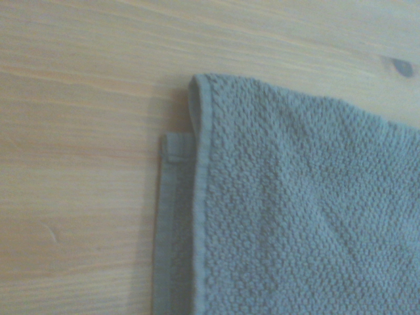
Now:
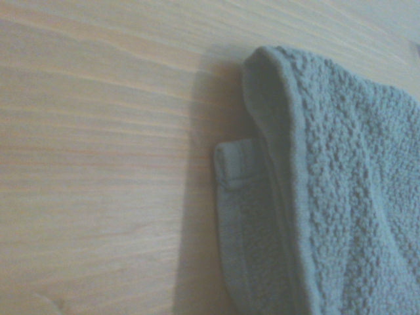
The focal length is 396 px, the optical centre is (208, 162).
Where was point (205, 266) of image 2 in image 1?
[153, 220]
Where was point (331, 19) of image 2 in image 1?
[280, 49]
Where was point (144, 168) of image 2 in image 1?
[110, 157]
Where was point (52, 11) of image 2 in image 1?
[53, 70]
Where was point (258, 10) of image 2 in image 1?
[206, 51]
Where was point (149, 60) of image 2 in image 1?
[115, 92]
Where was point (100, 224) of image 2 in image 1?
[79, 187]
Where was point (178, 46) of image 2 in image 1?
[137, 82]
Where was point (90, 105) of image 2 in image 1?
[74, 121]
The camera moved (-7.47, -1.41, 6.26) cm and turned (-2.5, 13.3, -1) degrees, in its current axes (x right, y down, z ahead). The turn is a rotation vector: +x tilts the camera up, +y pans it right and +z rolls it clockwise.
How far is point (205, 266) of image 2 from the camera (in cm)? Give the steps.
In image 1: (153, 220)
Lens distortion: small
With the camera's turn undone = (153, 220) rotated by (2.5, -13.3, 1) degrees = (54, 204)
Disparity in x = 54 − 205 = -151 px
Pixels from centre = 54 − 208 = -154 px
Depth = (focal length × move right − pixels from centre × move ahead) / disparity = (396 × (-7.47) − (-154) × 6.26) / (-151) = (-2958.12 − (-964.04)) / (-151) = -1994.08 / (-151) = 13.2 cm
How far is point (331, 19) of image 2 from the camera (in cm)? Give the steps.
In image 1: (280, 49)
Lens distortion: small
With the camera's turn undone = (280, 49) rotated by (2.5, -13.3, 1) degrees = (190, 32)
Disparity in x = 190 − 331 = -141 px
Pixels from centre = 190 − 208 = -18 px
Depth = (focal length × move right − pixels from centre × move ahead) / disparity = (396 × (-7.47) − (-18) × 6.26) / (-141) = (-2958.12 − (-112.68)) / (-141) = -2845.44 / (-141) = 20.2 cm
